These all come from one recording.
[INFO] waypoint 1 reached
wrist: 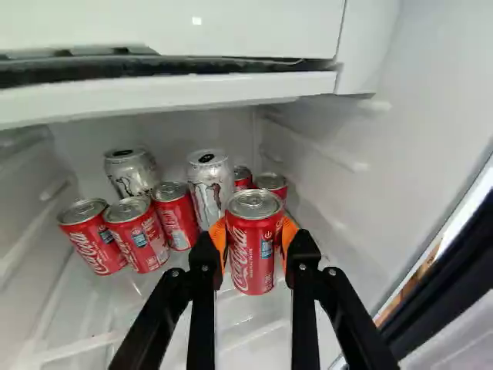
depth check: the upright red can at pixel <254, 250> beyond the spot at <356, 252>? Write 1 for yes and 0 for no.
0

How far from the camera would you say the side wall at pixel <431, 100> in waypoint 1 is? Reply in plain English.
Roughly 0.128 m.

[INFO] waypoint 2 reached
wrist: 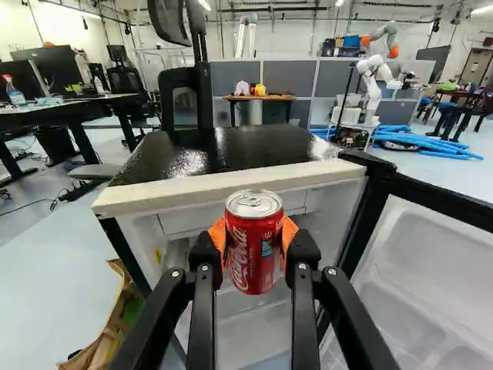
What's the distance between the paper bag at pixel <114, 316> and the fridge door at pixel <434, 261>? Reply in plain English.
About 0.876 m, straight-line.

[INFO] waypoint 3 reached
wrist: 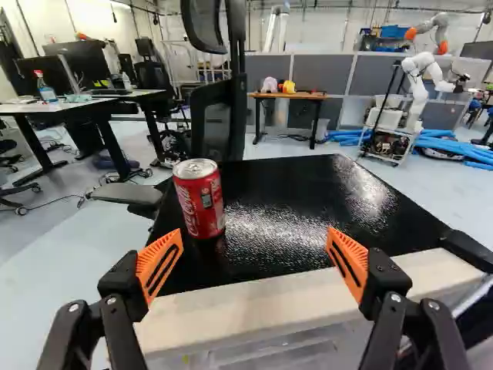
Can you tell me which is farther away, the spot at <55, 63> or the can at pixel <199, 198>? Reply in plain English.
The spot at <55, 63> is the more distant one.

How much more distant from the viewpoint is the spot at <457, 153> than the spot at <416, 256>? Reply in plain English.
By about 2.108 m.

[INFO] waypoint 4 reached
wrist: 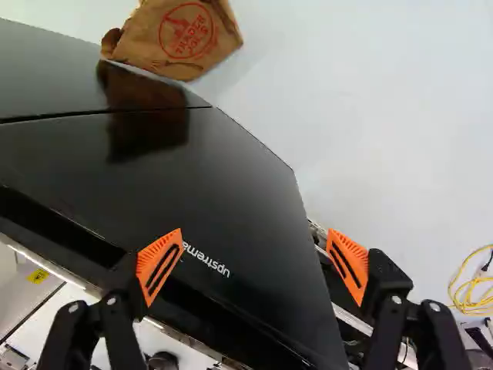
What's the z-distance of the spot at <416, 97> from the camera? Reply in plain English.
It's roughly 0.747 m from the lens.

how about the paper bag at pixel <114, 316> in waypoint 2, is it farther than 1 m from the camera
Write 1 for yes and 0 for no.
0

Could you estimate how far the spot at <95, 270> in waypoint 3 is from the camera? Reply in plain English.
1.123 m from the camera.

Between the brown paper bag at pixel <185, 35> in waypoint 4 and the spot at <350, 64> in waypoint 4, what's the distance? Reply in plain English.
Close to 0.622 m.

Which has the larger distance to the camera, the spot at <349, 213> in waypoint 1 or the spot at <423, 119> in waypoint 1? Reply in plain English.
The spot at <349, 213> in waypoint 1, it's more distant.

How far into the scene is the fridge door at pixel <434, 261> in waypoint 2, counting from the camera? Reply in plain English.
Roughly 0.279 m from the viewpoint.

